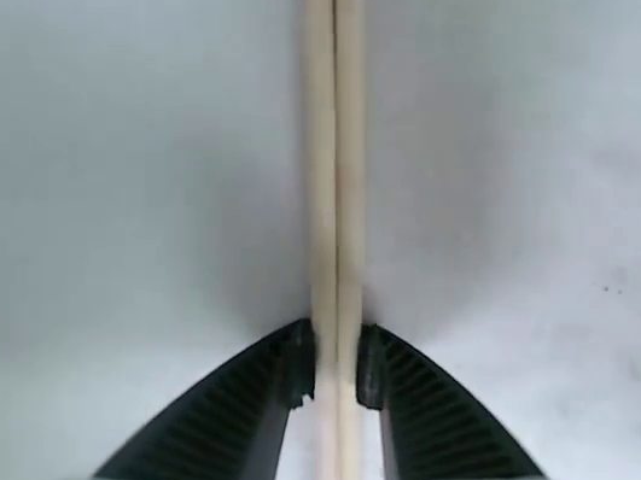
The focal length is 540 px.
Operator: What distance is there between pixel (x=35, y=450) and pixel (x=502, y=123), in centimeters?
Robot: Approximately 13.9 centimeters.
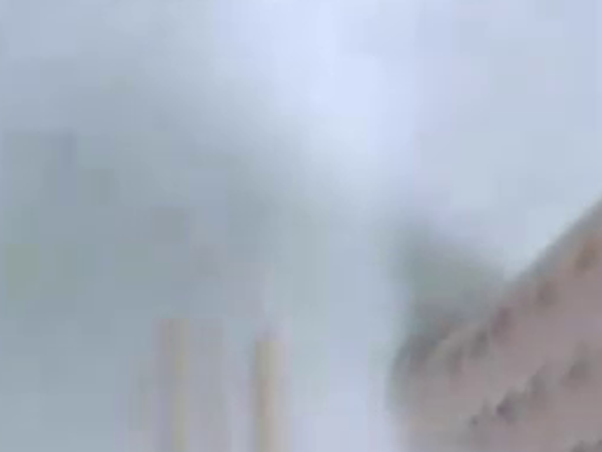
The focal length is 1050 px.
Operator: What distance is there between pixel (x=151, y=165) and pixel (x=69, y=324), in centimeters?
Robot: Approximately 4.7 centimeters.
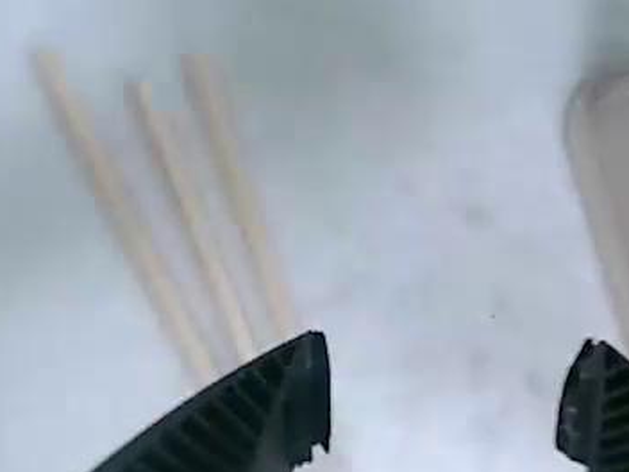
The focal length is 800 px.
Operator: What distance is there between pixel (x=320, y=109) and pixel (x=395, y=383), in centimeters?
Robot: Approximately 7.6 centimeters.
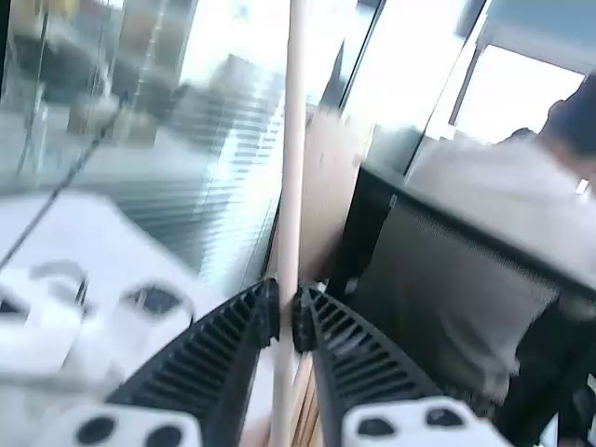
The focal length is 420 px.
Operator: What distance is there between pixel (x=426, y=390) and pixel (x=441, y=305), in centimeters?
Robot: Approximately 75.6 centimeters.
